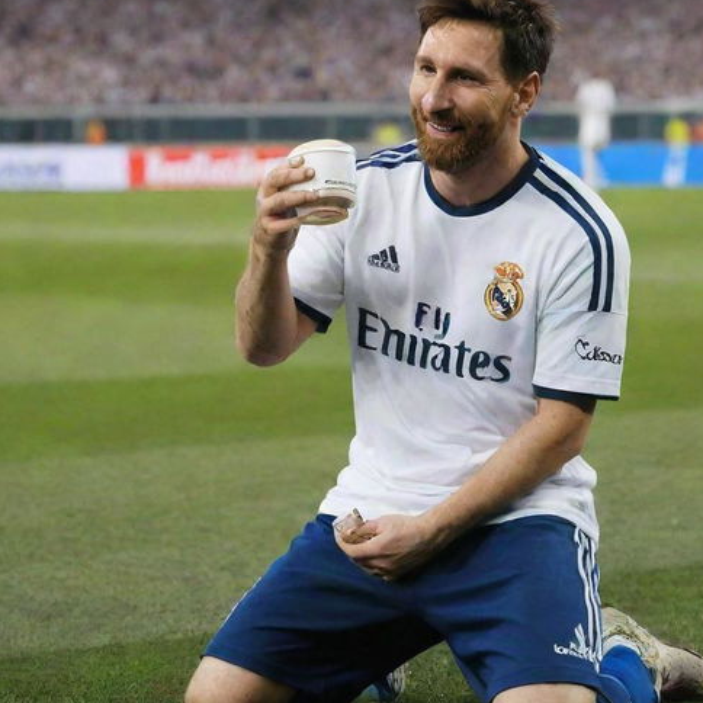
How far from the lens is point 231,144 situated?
33261 millimetres

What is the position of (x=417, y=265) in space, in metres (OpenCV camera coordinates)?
(0.16, -0.21, 4.30)

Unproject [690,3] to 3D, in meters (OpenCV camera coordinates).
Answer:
(7.61, -7.81, 39.23)

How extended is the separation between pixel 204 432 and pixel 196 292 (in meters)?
6.48

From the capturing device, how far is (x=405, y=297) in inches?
171

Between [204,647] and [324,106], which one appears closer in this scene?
[204,647]

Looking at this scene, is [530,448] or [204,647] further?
[204,647]

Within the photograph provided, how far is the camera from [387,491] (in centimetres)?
431

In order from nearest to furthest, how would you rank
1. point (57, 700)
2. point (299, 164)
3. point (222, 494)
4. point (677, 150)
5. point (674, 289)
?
point (299, 164) < point (57, 700) < point (222, 494) < point (674, 289) < point (677, 150)

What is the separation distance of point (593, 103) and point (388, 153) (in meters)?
23.1

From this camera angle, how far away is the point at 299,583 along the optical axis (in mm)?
4355

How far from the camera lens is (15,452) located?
8.42 m

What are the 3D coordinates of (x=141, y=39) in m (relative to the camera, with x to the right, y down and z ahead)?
(-4.87, -7.23, 40.87)

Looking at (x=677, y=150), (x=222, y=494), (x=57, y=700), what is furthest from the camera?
(x=677, y=150)

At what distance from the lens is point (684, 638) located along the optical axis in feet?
17.0

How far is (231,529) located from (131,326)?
21.6ft

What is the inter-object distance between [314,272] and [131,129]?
99.3ft

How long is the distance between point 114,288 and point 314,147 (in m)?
12.1

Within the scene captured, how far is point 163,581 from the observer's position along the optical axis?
5.97m

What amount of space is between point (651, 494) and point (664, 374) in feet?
11.2

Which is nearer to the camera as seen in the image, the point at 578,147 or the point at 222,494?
the point at 222,494

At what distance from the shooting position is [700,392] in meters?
9.97

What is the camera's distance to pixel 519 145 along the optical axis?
4290mm
